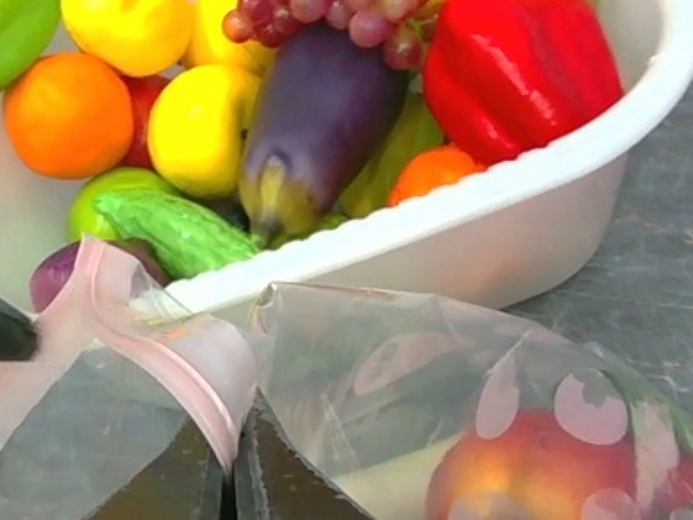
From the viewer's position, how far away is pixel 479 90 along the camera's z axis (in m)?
0.343

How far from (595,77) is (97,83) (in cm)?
25.6

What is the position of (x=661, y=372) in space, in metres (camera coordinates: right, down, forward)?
(0.151, 0.056, 0.396)

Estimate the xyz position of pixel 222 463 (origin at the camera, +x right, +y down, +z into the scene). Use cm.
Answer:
(-1.7, 2.7, 10.1)

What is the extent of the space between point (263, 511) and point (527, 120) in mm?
272

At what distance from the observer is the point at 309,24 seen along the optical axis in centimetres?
41.0

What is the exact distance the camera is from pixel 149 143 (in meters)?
0.437

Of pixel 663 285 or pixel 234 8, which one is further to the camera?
pixel 234 8

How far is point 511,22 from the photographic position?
33.7 cm

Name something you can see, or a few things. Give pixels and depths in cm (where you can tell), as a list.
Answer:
- eggplant (317,115): 37.6 cm
- basket (558,204)
- zipper strip (192,356)
- red pepper (522,61): 32.8 cm

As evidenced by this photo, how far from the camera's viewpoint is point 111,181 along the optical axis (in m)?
0.433

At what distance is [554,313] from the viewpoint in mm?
423

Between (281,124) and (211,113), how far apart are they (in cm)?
6.1

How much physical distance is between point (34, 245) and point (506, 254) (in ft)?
0.822

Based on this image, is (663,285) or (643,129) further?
(663,285)

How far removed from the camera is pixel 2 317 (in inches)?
7.22

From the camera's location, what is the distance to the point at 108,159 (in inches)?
17.05

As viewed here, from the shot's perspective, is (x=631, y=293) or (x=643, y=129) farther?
(x=631, y=293)
